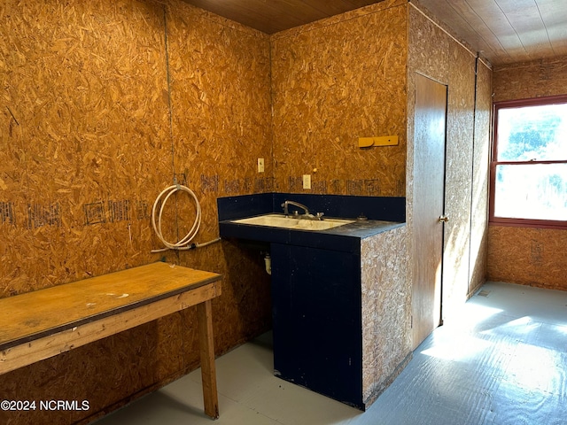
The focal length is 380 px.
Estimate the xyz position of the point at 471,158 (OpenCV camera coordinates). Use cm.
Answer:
(196, -57, 399)

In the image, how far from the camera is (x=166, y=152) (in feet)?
8.21

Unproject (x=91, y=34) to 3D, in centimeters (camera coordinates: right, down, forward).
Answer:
(-105, -98, 211)

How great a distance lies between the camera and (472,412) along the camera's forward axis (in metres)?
2.20

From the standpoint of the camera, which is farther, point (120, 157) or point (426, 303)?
point (426, 303)

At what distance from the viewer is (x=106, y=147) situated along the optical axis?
220 centimetres

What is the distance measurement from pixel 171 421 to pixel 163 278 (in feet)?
2.77

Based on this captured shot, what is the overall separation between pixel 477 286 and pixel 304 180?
2692 millimetres

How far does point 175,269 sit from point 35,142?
99cm

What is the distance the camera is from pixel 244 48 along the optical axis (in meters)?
3.01

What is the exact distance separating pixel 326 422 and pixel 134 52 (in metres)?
2.43

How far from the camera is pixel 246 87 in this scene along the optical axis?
3.05m

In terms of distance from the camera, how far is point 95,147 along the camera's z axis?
215cm

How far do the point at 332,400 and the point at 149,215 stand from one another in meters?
1.63

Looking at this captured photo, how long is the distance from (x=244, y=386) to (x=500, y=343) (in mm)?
2039

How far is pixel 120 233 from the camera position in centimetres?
229

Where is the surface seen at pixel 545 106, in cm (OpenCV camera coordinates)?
(294, -119, 431)

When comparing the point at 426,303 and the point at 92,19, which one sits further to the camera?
the point at 426,303

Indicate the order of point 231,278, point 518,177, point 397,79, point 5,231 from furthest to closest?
point 518,177, point 231,278, point 397,79, point 5,231

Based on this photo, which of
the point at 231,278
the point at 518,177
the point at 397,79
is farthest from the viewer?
the point at 518,177

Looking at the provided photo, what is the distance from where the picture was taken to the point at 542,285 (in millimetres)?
4406

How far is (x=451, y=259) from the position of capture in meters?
3.57

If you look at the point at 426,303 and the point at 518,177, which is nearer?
the point at 426,303
